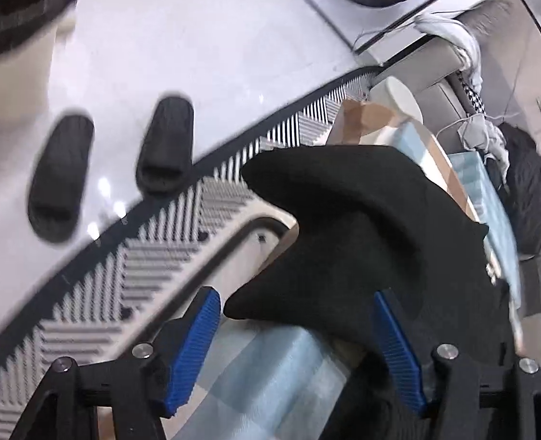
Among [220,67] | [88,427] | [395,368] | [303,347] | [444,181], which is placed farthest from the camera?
[220,67]

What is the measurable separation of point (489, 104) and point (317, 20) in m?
1.453

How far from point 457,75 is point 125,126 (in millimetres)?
1697

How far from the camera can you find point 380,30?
1503 mm

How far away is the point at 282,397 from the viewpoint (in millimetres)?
161

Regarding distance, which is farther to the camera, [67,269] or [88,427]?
[67,269]

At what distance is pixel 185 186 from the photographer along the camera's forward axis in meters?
0.736

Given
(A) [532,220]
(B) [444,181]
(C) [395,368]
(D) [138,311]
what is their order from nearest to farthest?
(C) [395,368]
(B) [444,181]
(D) [138,311]
(A) [532,220]

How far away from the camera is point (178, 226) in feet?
2.248

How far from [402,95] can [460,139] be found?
41.1cm

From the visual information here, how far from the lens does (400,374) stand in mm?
73

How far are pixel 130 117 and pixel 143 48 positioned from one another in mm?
312

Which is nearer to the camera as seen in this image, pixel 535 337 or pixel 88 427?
pixel 88 427

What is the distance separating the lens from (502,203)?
136.6cm

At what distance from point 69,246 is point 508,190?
78.94 inches

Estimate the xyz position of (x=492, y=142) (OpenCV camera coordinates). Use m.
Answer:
(1.180, -0.415, 1.220)

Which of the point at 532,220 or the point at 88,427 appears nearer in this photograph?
the point at 88,427

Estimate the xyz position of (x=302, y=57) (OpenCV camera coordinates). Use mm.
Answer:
(152, -849, 1380)

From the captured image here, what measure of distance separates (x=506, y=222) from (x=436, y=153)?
142.8 centimetres

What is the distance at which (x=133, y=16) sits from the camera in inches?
32.66

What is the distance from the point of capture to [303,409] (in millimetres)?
166

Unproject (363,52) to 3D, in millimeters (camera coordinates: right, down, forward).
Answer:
(615, -1147, 1718)

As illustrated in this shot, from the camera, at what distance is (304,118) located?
1.160 meters
